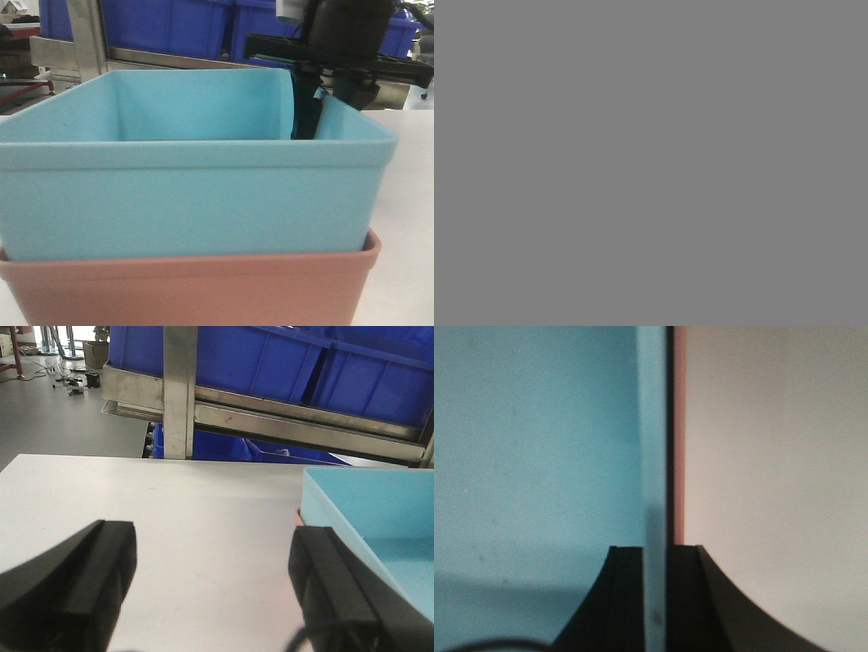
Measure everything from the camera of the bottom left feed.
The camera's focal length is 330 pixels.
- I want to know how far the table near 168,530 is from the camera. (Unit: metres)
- 0.494 metres
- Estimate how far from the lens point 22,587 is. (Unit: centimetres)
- 7.1 centimetres
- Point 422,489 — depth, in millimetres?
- 453 millimetres
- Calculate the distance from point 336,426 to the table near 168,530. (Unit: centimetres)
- 49.4 centimetres
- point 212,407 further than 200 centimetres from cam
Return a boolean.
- false
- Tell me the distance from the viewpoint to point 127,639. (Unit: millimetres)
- 339 millimetres
